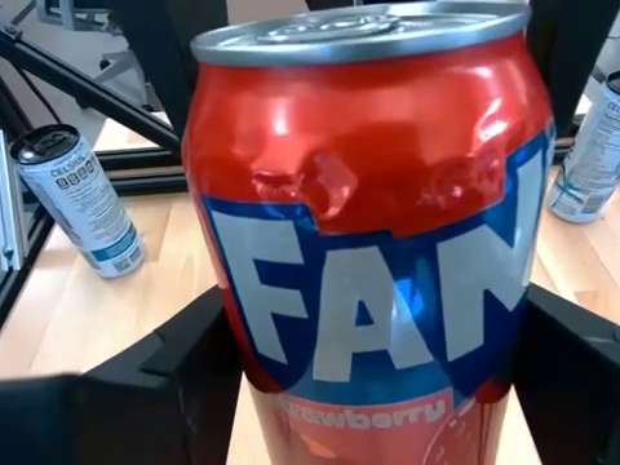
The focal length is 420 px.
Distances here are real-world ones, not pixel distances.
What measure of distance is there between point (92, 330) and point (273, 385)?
39.1 cm

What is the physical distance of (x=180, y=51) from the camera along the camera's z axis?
0.078 metres

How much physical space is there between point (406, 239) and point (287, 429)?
0.163 ft

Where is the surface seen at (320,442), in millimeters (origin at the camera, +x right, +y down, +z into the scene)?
(2, 41, 83)

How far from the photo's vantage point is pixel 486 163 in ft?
0.197

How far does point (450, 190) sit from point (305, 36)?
0.103ft

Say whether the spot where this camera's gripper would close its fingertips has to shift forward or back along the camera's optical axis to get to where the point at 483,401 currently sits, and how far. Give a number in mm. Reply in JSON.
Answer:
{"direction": "back", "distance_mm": 27}

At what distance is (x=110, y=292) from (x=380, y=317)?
431 millimetres

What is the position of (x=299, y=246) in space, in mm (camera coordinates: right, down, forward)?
(-2, 2, 65)

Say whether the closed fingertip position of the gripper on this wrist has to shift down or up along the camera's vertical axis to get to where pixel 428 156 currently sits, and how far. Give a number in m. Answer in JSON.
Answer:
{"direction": "up", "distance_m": 0.028}

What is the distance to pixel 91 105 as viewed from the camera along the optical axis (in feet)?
1.427

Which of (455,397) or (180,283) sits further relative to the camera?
(180,283)

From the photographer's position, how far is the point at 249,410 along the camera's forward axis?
350 millimetres

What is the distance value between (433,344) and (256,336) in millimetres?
32

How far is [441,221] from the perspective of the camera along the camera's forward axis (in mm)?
62

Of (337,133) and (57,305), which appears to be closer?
(337,133)

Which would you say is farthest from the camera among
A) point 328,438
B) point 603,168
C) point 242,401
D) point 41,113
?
point 41,113

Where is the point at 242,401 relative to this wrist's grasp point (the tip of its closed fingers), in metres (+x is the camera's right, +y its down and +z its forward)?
(-0.072, 0.124, 0.247)

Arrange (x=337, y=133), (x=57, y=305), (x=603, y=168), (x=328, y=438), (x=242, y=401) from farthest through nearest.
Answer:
(x=57, y=305) > (x=603, y=168) > (x=242, y=401) > (x=328, y=438) > (x=337, y=133)

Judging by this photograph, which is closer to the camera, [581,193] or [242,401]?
[242,401]

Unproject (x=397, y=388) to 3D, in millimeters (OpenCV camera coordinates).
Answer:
(15, 27, 74)

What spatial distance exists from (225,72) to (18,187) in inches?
20.05

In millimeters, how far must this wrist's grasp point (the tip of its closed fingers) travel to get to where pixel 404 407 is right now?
36

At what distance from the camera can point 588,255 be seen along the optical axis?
425 mm

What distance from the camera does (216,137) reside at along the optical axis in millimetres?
66

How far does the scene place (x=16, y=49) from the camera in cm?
38.9

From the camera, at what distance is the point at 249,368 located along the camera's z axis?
0.086m
